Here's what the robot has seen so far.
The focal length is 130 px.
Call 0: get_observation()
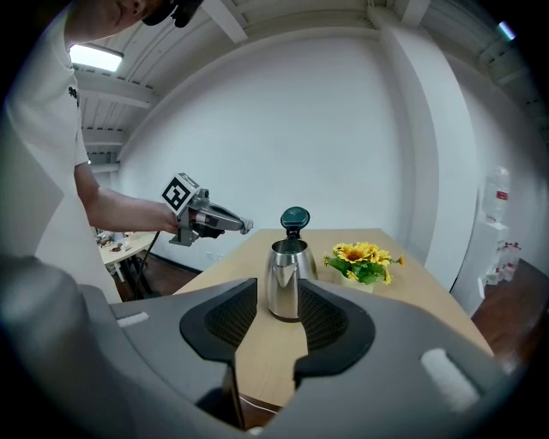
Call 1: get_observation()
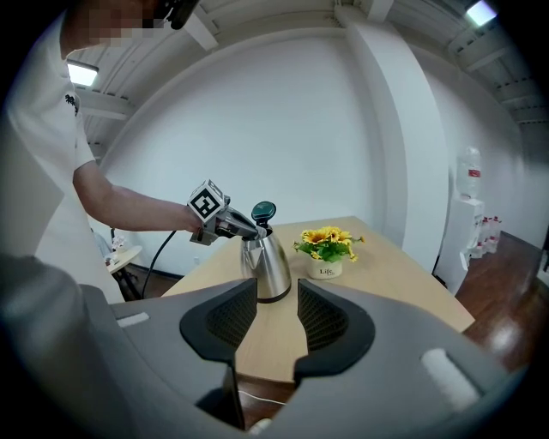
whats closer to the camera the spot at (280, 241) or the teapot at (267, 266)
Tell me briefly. Should be the teapot at (267, 266).
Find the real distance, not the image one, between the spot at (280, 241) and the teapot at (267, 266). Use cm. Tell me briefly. Around 45.2 centimetres.
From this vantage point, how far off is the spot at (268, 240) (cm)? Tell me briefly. Maybe 34.5 centimetres.
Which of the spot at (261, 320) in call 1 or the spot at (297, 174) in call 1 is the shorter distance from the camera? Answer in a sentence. The spot at (261, 320) in call 1 is closer to the camera.
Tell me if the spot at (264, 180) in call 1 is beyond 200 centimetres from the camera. No.
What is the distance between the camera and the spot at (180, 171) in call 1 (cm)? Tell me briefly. Roughly 117.0 centimetres.
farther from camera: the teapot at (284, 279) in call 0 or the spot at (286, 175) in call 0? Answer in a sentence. It would be the spot at (286, 175) in call 0.
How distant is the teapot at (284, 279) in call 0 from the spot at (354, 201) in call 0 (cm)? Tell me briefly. Roughly 87.9 centimetres.
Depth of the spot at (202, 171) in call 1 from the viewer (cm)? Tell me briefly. About 113.1 centimetres from the camera.
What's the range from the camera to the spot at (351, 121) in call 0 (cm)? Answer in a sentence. I'd estimate 74.9 centimetres.
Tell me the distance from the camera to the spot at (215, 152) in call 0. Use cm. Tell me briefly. About 113.3 centimetres.
